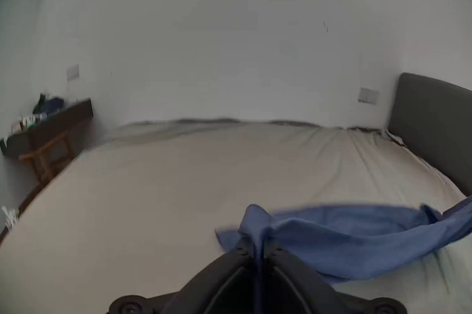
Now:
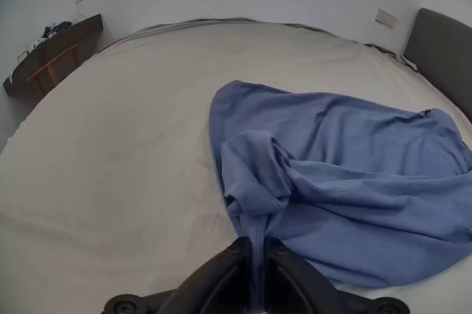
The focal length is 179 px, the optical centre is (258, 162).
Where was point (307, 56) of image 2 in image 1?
[292, 195]
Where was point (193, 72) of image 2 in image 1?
[179, 245]
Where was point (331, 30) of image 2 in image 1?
[316, 121]
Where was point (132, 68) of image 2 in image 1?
[119, 213]
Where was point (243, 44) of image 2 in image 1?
[227, 181]
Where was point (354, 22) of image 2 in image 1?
[337, 107]
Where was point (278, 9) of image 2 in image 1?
[262, 106]
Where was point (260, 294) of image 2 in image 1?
on the gripper
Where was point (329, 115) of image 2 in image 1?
hidden
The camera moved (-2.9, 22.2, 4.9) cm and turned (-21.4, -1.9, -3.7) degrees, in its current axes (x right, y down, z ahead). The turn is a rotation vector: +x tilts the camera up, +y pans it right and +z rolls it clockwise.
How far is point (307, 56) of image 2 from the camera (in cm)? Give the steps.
Same point in image 1: (292, 195)
Lens distortion: too large to triangulate
Depth by eye ≈ 45.4 cm
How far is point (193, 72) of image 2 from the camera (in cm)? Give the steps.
Same point in image 1: (179, 245)
Lens distortion: too large to triangulate
Depth by eye ≈ 33.1 cm
